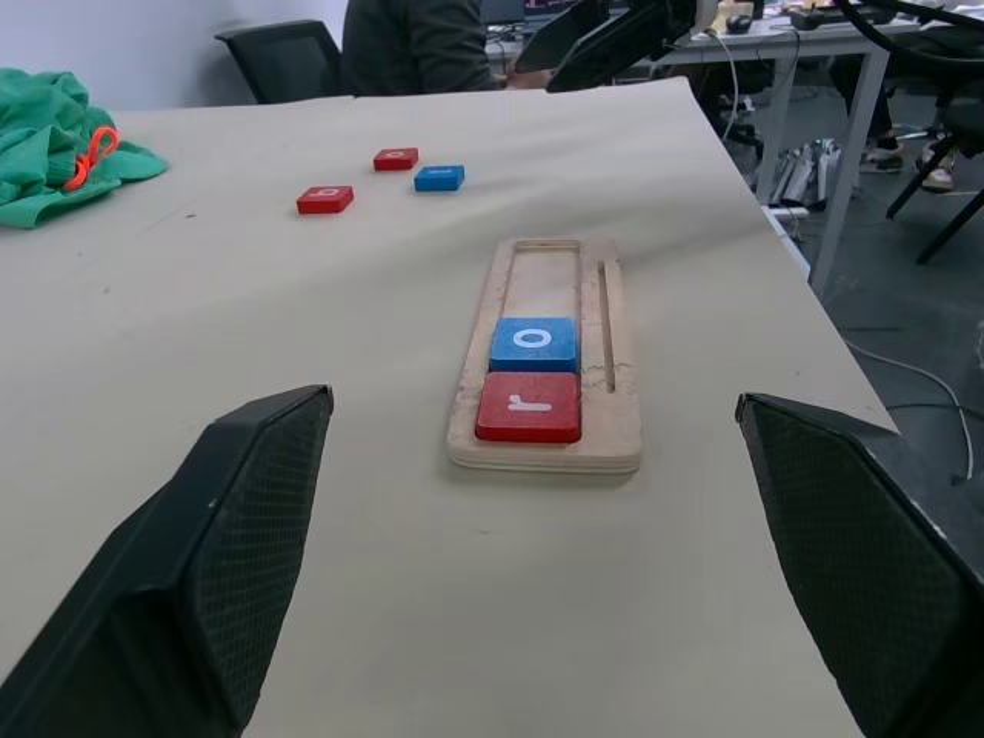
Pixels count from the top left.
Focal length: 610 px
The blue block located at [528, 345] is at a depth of 217 millimeters.
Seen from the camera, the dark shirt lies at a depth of 992 millimeters.
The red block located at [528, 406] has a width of 31 millimeters.
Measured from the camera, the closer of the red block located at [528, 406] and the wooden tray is the red block.
